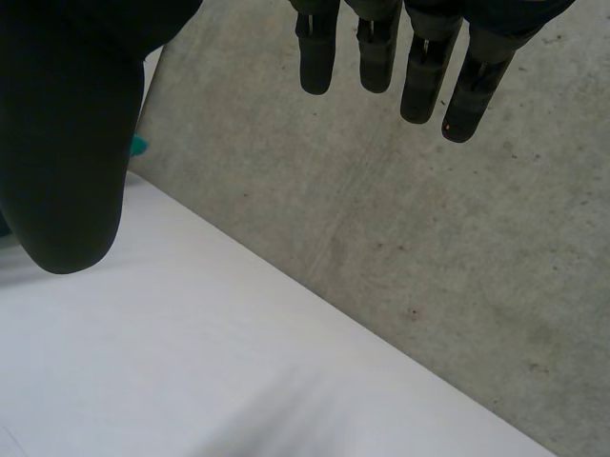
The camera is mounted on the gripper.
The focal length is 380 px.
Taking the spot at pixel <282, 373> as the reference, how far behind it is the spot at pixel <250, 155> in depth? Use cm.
34.2 centimetres

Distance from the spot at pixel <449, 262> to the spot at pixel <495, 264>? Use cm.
7.2 centimetres

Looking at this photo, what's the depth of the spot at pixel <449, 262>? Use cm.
65.3 centimetres

